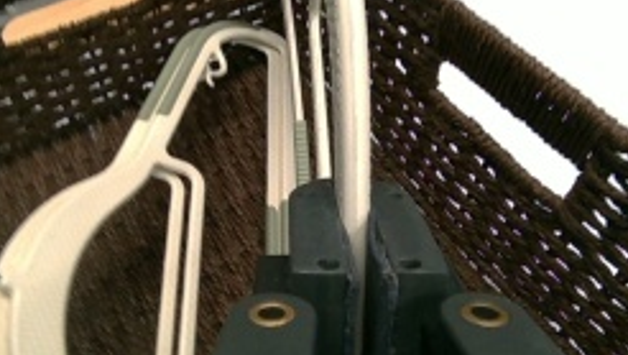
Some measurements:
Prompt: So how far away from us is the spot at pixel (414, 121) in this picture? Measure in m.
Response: Approx. 0.288m

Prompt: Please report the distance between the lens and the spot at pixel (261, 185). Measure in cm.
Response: Approx. 31.5cm

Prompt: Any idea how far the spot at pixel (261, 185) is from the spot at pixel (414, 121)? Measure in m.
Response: Approx. 0.092m

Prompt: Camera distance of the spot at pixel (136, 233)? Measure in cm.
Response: Approx. 29.4cm

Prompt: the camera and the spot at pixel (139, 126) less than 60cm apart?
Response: Yep

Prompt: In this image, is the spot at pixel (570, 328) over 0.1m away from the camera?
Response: Yep

